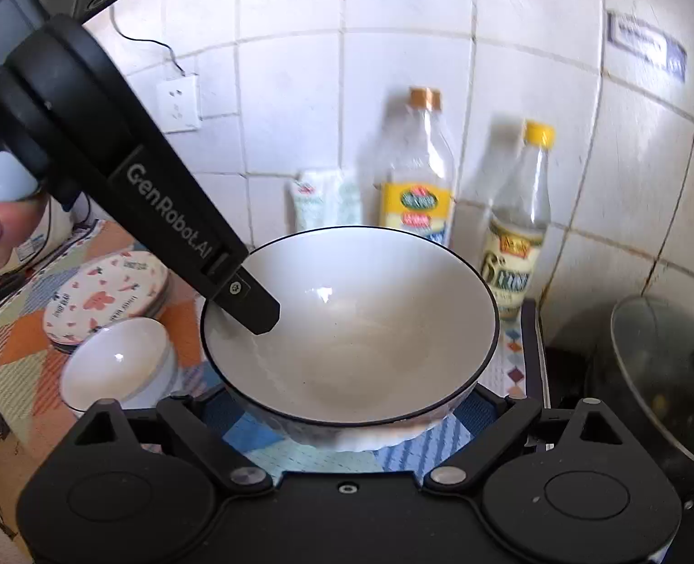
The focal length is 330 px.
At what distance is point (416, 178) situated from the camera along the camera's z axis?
1.087 ft

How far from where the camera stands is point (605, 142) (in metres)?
0.280

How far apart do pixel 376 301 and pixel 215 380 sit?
236mm

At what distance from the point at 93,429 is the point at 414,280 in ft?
0.453

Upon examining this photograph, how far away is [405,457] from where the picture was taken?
25.8cm

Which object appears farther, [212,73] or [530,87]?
[212,73]

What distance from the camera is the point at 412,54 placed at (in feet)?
1.032

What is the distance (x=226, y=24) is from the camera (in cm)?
34.7

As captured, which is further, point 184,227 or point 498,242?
point 498,242

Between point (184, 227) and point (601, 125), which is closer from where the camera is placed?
point (184, 227)

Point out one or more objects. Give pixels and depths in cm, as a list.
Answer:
- carrot-print plates (106,295): 39.8 cm
- smaller white bowl (119,363): 25.9 cm

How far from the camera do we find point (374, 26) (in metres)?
0.308

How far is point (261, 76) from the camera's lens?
15.04 inches

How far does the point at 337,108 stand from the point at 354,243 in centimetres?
29.0

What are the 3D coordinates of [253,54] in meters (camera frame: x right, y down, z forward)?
(-0.123, -0.304, 0.366)

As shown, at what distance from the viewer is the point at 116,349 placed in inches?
10.39

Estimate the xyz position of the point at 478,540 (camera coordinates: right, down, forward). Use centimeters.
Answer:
(2.1, 4.0, 3.9)

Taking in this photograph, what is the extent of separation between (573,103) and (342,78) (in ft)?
0.884
